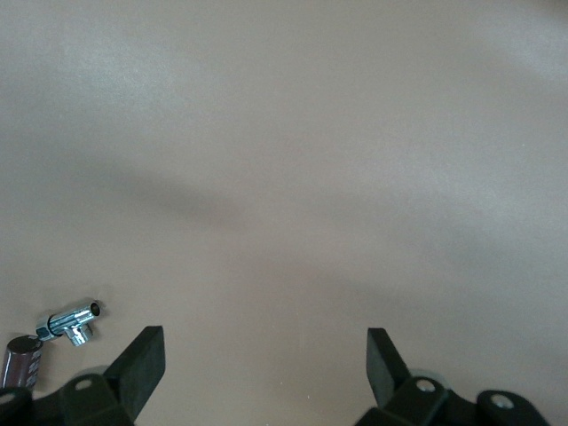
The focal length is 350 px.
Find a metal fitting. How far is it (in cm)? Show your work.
Location: (72, 323)
Opposite edges: (65, 311), (77, 346)
Apparent size = sqrt((77 - 65)^2 + (346 - 311)^2) = 37 px
Real size ≈ 3.8 cm
Depth = focal length * real size / apparent size = 350 * 3.8 / 37 = 35.9 cm
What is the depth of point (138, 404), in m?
0.127
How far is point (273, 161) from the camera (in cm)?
33.4
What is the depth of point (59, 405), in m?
0.098
